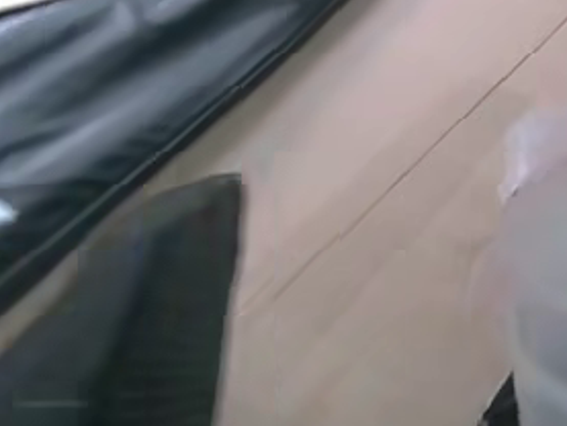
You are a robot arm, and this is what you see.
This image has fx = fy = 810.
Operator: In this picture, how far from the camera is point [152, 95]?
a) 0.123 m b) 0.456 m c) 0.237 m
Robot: b
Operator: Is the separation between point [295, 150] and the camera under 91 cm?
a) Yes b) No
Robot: a
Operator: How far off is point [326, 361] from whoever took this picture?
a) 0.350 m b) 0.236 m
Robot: a
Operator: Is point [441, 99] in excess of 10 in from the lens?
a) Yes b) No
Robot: a
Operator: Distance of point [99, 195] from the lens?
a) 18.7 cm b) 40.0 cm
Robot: b
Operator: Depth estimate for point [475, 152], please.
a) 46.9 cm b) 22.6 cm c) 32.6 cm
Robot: a
